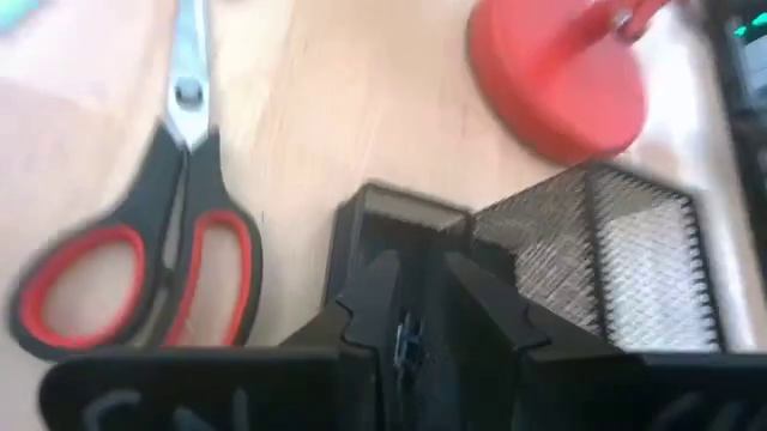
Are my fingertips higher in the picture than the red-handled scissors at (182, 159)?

No.

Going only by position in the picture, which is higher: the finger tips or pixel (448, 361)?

In the picture, the finger tips appear higher than pixel (448, 361).

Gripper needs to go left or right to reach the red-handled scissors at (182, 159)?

Left, as far as I can tell.

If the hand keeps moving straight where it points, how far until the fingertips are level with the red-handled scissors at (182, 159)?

Roughly 0.059 m ahead of the tips.

